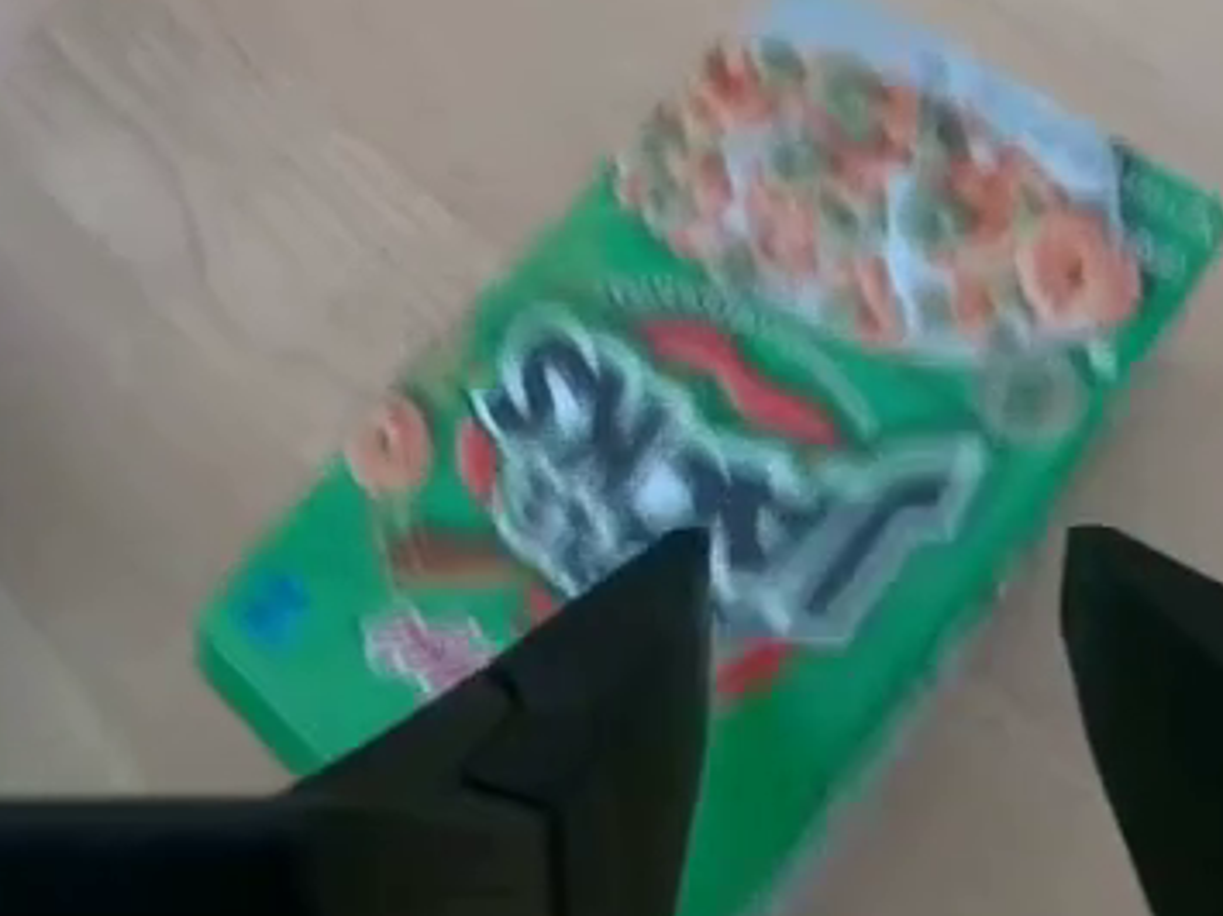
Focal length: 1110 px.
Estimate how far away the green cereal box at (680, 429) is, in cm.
13.8
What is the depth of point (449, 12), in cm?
21.4
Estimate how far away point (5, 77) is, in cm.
21.7
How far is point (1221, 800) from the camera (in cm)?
7.5
